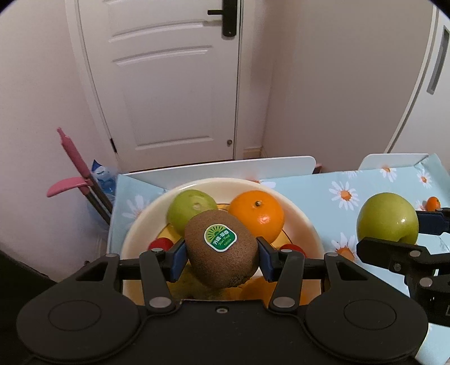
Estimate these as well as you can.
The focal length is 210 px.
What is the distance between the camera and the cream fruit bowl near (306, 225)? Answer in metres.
About 0.212 metres.

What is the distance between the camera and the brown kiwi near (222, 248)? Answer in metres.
About 0.127 metres.

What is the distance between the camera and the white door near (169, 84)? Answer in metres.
About 0.958 metres.

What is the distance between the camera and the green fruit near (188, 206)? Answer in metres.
About 0.200 metres.

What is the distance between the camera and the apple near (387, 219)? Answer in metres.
About 0.108 metres.

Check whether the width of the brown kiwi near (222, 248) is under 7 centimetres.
yep

